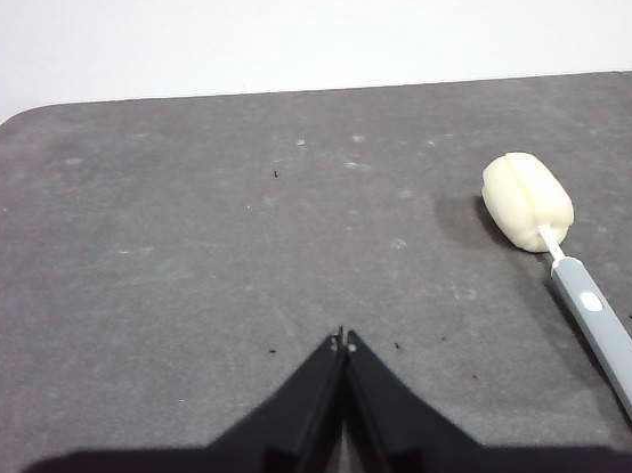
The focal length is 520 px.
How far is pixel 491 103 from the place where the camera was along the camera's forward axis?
657mm

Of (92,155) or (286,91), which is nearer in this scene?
(92,155)

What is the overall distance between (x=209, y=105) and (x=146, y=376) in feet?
1.594

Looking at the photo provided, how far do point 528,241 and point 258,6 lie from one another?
1.611 ft

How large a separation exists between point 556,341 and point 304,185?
0.880 ft

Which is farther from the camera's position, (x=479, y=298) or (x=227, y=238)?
(x=227, y=238)

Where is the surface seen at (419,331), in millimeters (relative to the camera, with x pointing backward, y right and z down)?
(-308, 62, 57)

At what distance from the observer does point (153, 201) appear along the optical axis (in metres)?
0.475

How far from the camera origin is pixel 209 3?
67.6 cm

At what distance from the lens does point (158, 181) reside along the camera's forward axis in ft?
1.666

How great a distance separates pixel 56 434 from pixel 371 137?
426mm

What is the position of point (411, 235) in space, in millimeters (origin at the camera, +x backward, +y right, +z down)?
(-402, 75, -1)

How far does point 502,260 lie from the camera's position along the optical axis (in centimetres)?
36.6

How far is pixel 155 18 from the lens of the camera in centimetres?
68.4

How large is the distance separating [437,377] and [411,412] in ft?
0.654

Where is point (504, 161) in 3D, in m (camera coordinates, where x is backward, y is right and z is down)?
(-0.389, 0.144, -0.057)

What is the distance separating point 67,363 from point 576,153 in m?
0.483

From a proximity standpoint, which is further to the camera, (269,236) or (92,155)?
(92,155)

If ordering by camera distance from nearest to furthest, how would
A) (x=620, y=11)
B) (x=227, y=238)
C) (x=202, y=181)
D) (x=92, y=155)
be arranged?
(x=227, y=238), (x=202, y=181), (x=92, y=155), (x=620, y=11)

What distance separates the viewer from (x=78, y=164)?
0.553 meters

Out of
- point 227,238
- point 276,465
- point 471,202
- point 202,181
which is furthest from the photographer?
point 202,181

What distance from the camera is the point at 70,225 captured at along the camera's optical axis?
44.3 centimetres

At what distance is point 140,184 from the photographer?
1.656 feet
